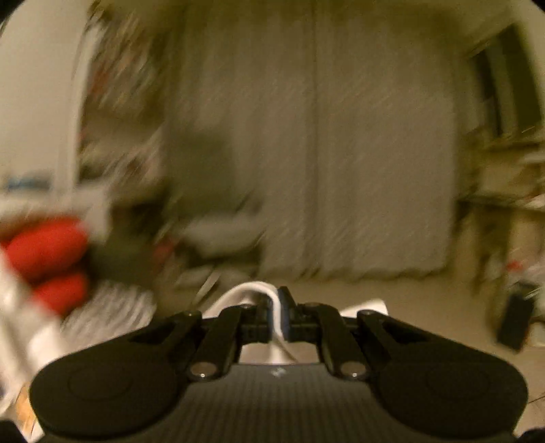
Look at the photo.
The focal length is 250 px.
The range from the camera to the spot at (405, 73) is 1.59m.
The depth of the spot at (177, 277) is 1.91m.
The picture puts the spot at (325, 31) at a depth of 1.58m.
The estimated depth of the spot at (125, 100) from the camera is 1.42m.
The spot at (401, 192) and the spot at (252, 100) are 1.36m apart.
The spot at (426, 167) lies at roughly 1.73m from the camera.
The spot at (252, 100) appears at a camera distance of 1.78m.
